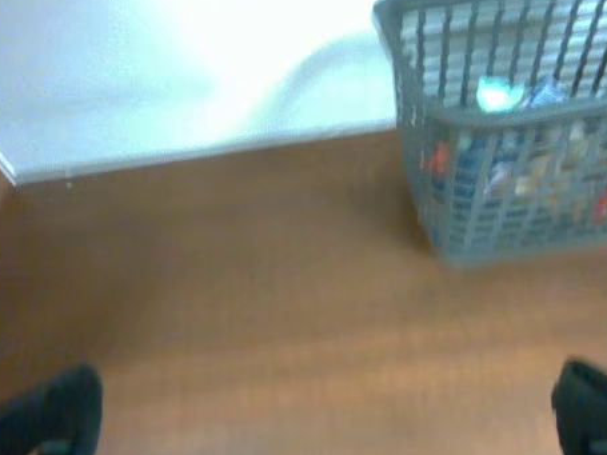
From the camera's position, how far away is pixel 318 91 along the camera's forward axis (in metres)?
0.760

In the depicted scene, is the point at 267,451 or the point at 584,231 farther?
the point at 584,231

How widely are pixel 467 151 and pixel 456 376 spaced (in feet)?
0.861

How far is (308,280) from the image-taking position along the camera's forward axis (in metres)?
0.606

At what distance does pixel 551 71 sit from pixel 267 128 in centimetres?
48.2

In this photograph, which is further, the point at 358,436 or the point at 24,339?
the point at 24,339

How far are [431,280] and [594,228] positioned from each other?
0.739ft

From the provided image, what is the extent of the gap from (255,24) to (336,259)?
0.380 metres

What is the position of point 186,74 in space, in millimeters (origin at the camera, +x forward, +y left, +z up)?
(727, 190, 250)

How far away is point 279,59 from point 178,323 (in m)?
0.440

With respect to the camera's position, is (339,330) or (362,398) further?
(339,330)

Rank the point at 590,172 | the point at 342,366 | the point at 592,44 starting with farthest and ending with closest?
1. the point at 592,44
2. the point at 342,366
3. the point at 590,172

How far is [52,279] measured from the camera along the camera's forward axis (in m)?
0.674

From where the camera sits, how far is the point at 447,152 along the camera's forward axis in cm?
40.5

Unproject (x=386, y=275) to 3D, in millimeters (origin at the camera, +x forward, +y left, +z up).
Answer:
(592, -115, -67)

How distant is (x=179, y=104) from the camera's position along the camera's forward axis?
0.766 m

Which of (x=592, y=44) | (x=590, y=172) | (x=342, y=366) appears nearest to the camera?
(x=590, y=172)

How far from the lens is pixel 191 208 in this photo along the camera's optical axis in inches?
29.00

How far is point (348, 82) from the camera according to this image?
0.750 metres

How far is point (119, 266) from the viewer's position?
0.674 metres

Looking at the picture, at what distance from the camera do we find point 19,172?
848 mm

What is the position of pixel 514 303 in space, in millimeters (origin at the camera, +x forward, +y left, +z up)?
(534, -272, -98)

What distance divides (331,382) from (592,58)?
23.55 inches
